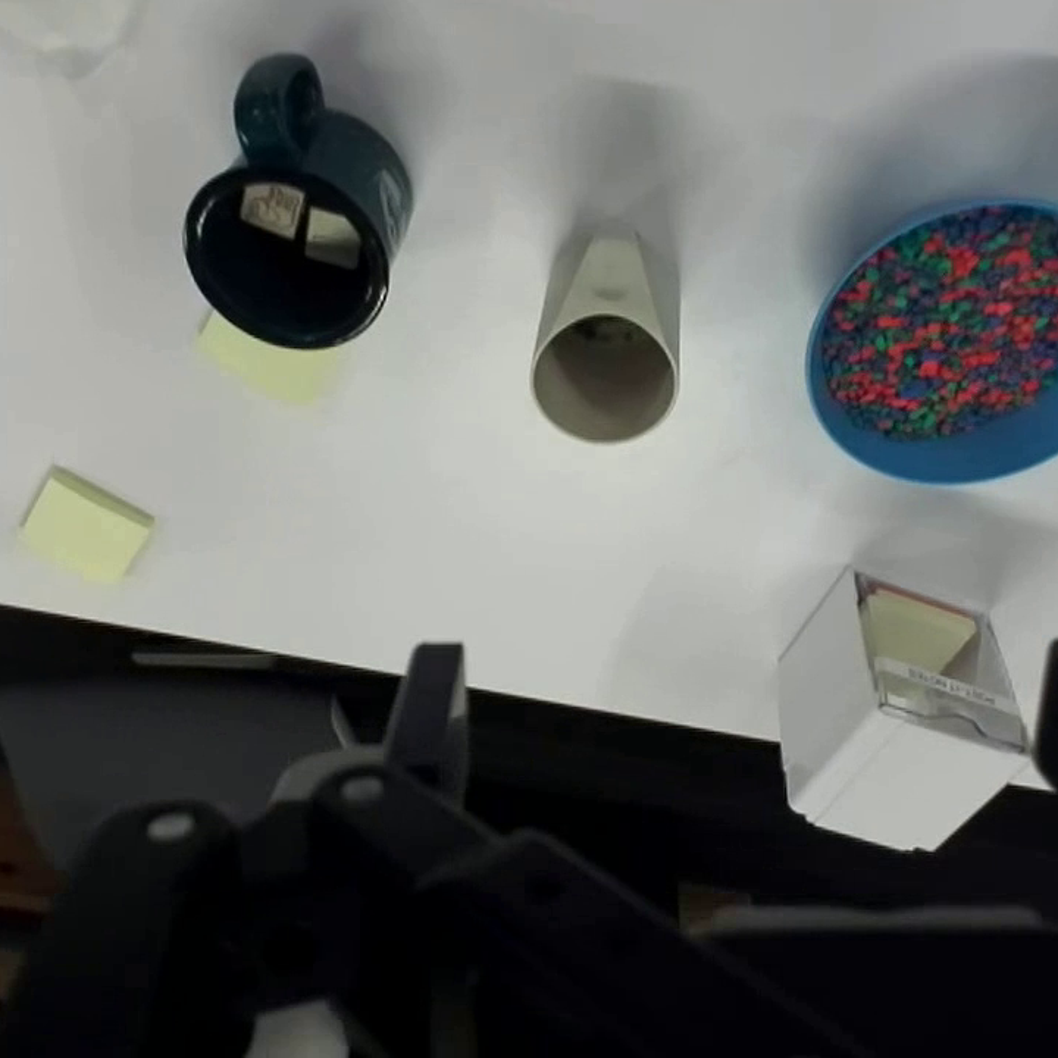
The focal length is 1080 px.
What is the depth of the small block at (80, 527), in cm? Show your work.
Real span ≈ 8.2 cm
Endpoints: (34, 502), (135, 557)
Span in pixels = √((135 - 34)² + (557 - 502)²) = 115 px
Depth = focal length · real span / span in pixels = 1080 · 8.2 / 115 = 77.0 cm
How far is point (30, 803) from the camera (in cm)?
154.1
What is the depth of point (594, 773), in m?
2.203
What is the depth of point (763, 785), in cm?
216.8
